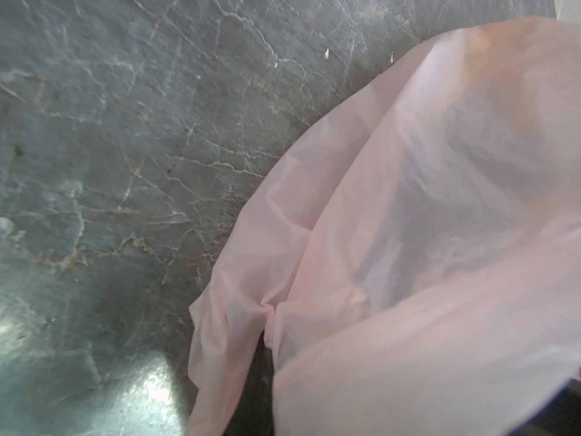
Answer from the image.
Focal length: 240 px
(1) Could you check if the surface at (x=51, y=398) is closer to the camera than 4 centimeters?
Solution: no
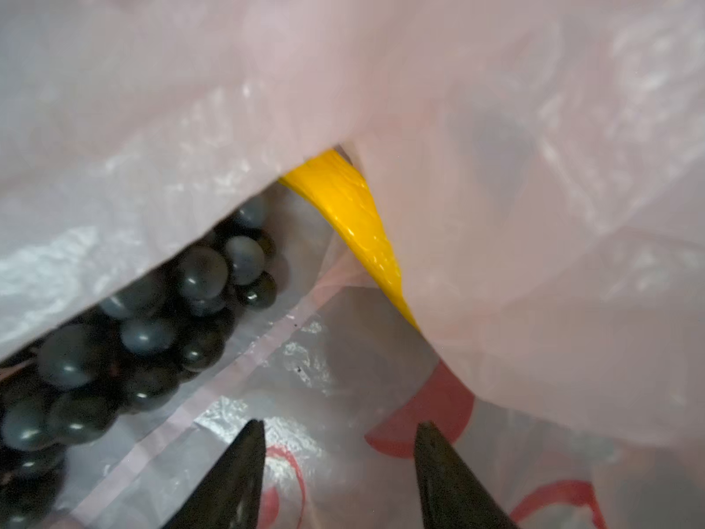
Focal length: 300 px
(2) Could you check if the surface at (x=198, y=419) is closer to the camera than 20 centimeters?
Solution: yes
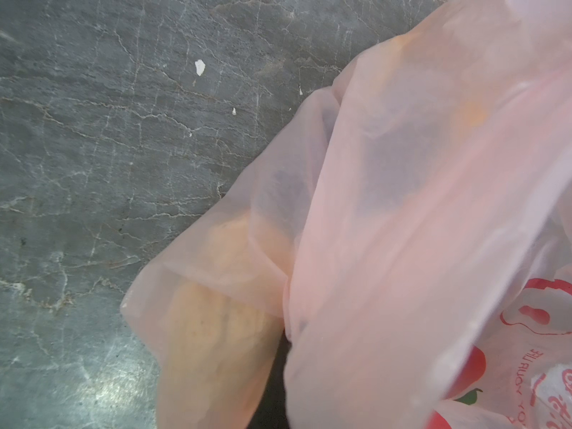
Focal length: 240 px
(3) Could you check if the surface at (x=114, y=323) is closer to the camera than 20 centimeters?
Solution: yes
